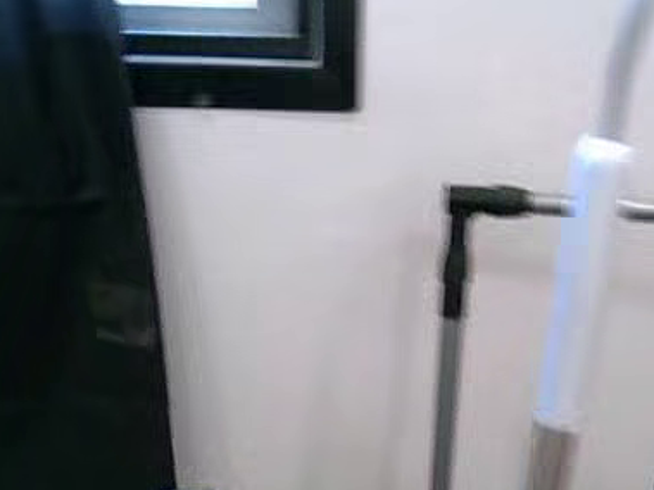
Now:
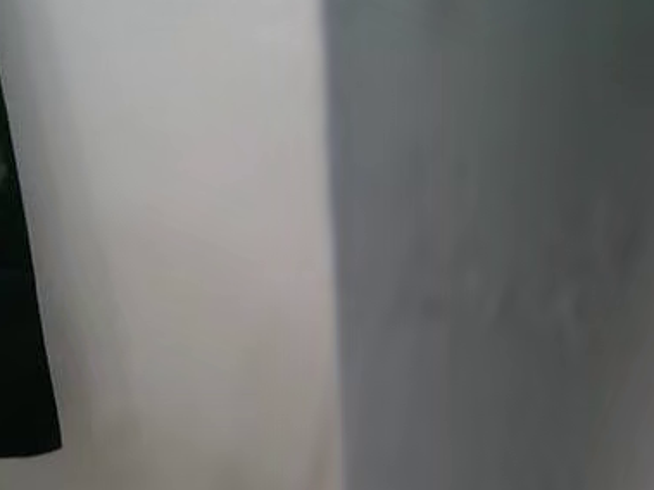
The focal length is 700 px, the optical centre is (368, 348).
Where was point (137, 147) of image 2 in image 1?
[239, 307]
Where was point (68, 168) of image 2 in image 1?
[195, 326]
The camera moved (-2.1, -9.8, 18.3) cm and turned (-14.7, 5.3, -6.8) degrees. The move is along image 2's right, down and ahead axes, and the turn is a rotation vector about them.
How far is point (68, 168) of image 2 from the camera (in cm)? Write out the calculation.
Same point in image 1: (195, 326)
Lens distortion: small
Corrected for the turn = (195, 326) rotated by (14.7, -5.3, 6.8) degrees = (130, 111)
Shift in x = 130 − 68 = 62 px
Pixels from centre = 130 − 368 = -238 px
Depth = (focal length × move right − pixels from centre × move ahead) / shift = (700 × (-2.1) − (-238) × 18.3) / 62 = (-1470 − (-4355.4)) / 62 = 2885.4 / 62 = 46.5 cm
